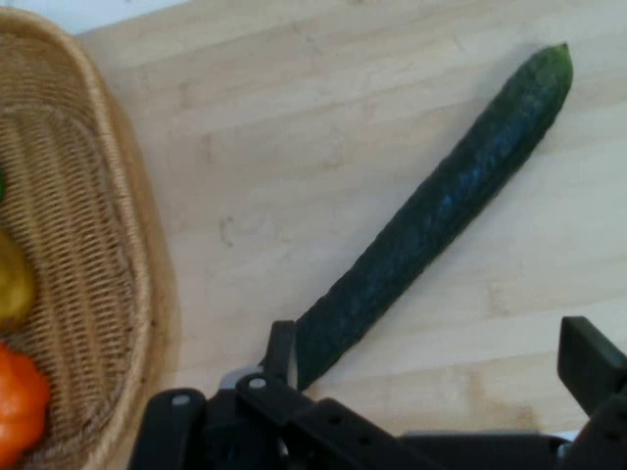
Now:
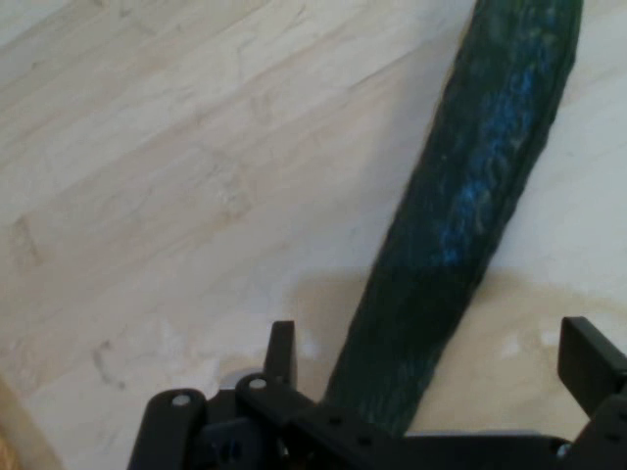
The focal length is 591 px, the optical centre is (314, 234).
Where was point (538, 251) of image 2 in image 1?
[506, 233]
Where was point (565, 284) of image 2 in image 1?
[516, 257]
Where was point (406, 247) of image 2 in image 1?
[424, 194]
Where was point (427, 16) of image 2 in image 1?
[482, 85]
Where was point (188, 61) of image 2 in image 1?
[335, 74]
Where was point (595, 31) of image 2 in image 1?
[578, 119]
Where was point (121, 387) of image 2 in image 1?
[230, 245]
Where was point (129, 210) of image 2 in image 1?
[272, 146]
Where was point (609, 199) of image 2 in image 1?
[558, 215]
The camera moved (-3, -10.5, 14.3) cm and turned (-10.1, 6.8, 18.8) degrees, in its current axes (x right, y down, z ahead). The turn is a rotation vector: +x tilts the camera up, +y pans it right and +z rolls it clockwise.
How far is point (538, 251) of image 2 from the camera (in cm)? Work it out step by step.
Match in image 1: (506, 233)
Lens distortion: small
Corrected for the turn = (506, 233) rotated by (10.1, -6.8, -18.8) degrees = (408, 80)
Shift in y = 80 - 251 = -171 px
Pixels from centre = 80 - 234 = -154 px
Depth = (focal length · move down - pixels from centre · move ahead) / shift = (591 · (-10.5) - (-154) · 14.3) / (-171) = (-6205.5 - (-2202.2)) / (-171) = -4003.3 / (-171) = 23.4 cm
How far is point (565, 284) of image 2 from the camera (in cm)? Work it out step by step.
Match in image 1: (516, 257)
Lens distortion: small
Corrected for the turn = (516, 257) rotated by (10.1, -6.8, -18.8) degrees = (424, 101)
Shift in y = 101 - 284 = -183 px
Pixels from centre = 101 - 234 = -133 px
Depth = (focal length · move down - pixels from centre · move ahead) / shift = (591 · (-10.5) - (-133) · 14.3) / (-183) = (-6205.5 - (-1901.9)) / (-183) = -4303.6 / (-183) = 23.5 cm
